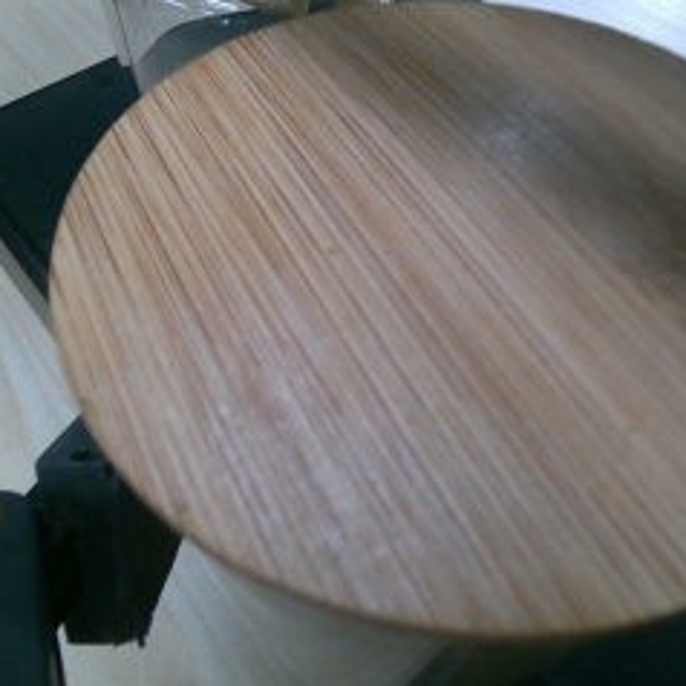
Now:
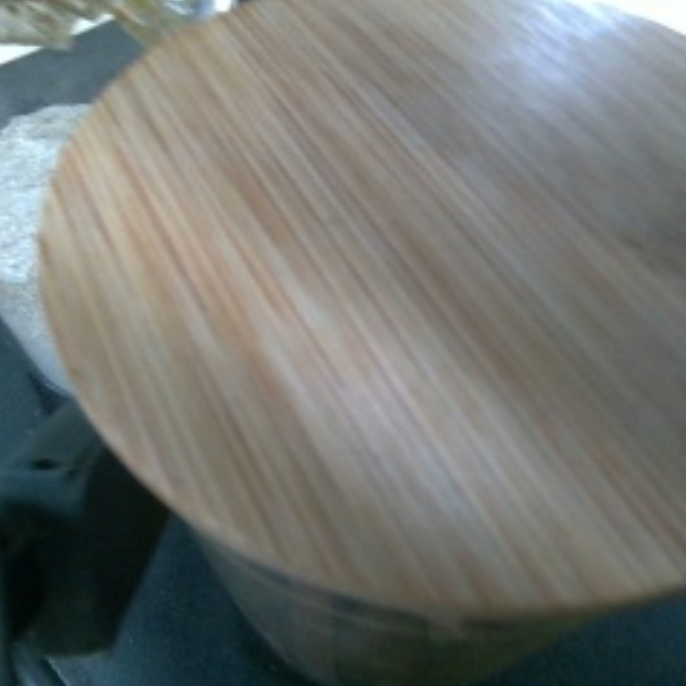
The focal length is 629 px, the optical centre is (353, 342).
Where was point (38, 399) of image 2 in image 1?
hidden
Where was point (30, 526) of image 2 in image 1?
on the gripper
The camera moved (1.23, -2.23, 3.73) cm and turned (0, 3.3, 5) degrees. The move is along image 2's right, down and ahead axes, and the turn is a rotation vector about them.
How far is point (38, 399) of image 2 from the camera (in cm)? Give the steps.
In image 1: hidden, so can't triangulate
Estimated depth ≈ 13.5 cm
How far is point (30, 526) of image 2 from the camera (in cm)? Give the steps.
In image 1: it moves with the camera, so can't triangulate
Estimated depth ≈ 6.5 cm
